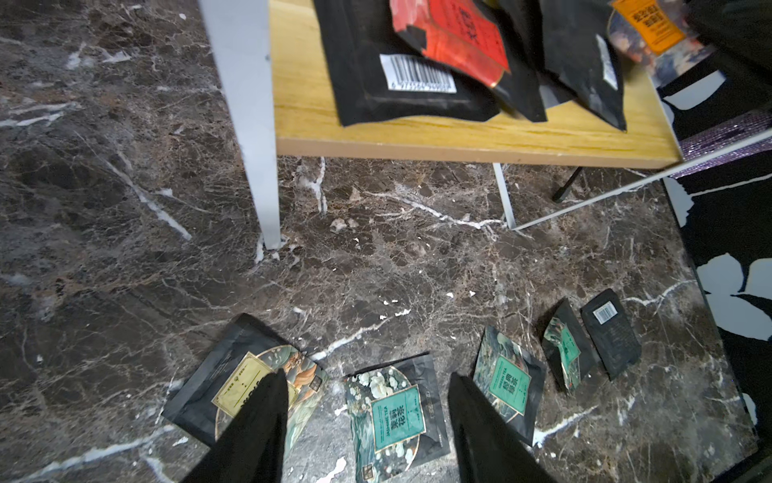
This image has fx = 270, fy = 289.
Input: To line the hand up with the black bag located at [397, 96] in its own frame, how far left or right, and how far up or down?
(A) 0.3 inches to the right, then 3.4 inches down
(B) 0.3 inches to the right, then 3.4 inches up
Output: (B) 0.3 inches to the right, then 3.4 inches up
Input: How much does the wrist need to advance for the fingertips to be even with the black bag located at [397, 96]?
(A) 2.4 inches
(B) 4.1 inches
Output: (A) 2.4 inches
